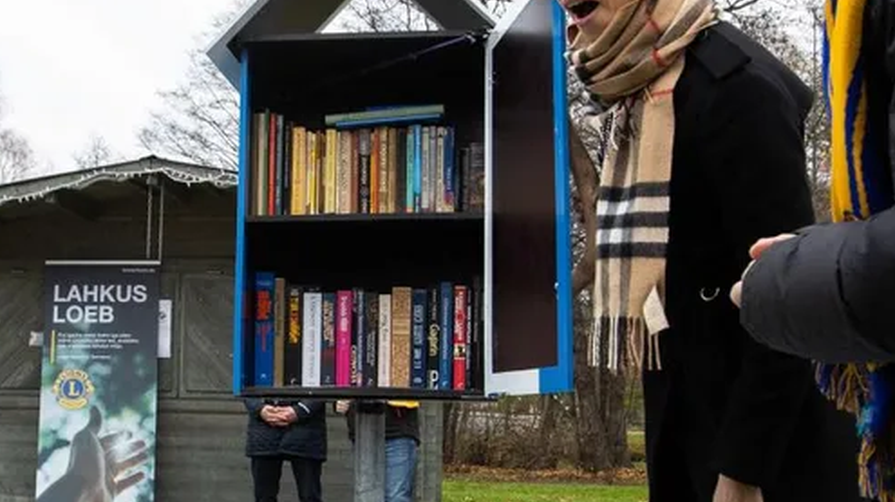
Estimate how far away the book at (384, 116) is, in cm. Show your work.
Edges: (324, 121), (444, 111)
Physical span ≈ 38.4 cm
Apparent span = sqrt((444 - 324)^2 + (121 - 111)^2) = 120 px
Focal length ≈ 1320 px
Distance = focal length * physical span / apparent span = 1320 * 38.4 / 120 = 422.4 cm
